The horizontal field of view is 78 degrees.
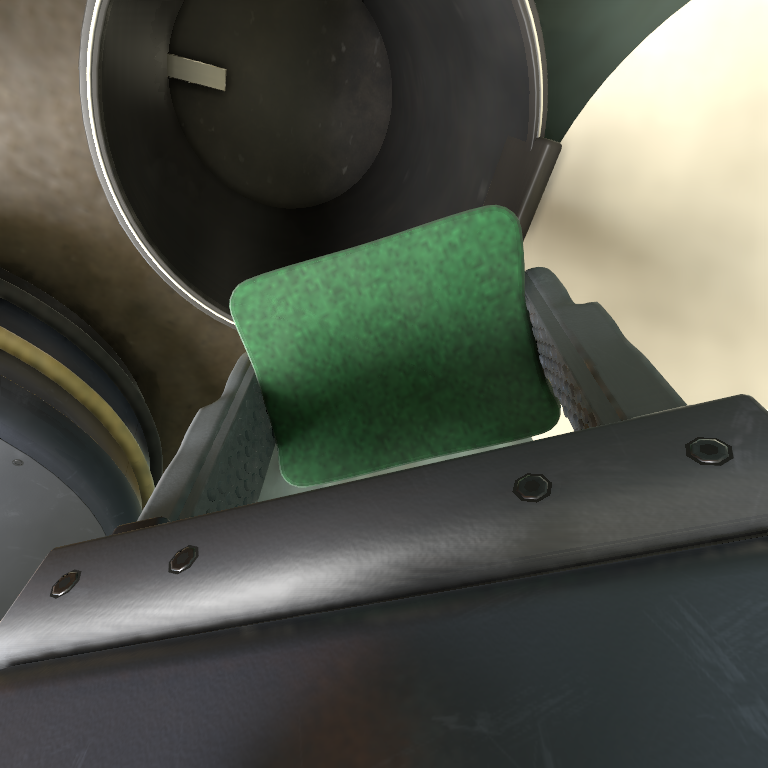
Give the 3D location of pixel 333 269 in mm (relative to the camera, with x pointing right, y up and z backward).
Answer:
(-15, 33, -137)

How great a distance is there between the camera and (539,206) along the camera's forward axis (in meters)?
0.292

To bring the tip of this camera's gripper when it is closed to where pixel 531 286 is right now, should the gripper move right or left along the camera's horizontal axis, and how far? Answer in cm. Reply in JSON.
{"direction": "right", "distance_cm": 3.8}

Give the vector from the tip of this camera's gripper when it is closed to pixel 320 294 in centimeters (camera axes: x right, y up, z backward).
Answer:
(-2.2, 1.1, 1.7)

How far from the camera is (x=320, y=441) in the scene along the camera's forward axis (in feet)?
0.468

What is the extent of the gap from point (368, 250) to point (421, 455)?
0.202 feet

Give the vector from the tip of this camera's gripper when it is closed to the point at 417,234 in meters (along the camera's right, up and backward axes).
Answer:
(0.006, 0.027, 0.022)

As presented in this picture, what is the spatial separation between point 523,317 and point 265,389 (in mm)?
77

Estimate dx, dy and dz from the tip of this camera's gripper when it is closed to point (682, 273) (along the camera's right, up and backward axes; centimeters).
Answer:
(12.7, 3.3, -5.2)

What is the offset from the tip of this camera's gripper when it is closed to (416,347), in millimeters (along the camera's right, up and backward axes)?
(6, -5, 18)

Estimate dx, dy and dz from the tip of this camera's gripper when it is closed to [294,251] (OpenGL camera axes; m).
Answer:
(-0.089, 0.113, -0.303)

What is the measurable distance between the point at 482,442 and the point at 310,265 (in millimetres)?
71

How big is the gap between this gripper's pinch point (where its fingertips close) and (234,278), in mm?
234

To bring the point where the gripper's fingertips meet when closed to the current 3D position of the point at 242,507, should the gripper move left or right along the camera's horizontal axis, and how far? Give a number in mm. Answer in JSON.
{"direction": "left", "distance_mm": 25}

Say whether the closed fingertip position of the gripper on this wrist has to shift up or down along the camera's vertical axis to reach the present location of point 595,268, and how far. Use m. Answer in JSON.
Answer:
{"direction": "up", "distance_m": 0.046}

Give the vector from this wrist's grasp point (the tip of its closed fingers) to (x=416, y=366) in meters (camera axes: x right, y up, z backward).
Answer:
(0.006, -0.010, 0.017)

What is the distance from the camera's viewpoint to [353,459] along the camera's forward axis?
143mm

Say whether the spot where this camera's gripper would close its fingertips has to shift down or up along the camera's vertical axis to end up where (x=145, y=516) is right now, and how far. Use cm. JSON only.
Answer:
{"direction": "down", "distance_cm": 4.4}

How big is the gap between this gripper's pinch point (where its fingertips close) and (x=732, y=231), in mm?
147

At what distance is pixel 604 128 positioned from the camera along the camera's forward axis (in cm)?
24.8
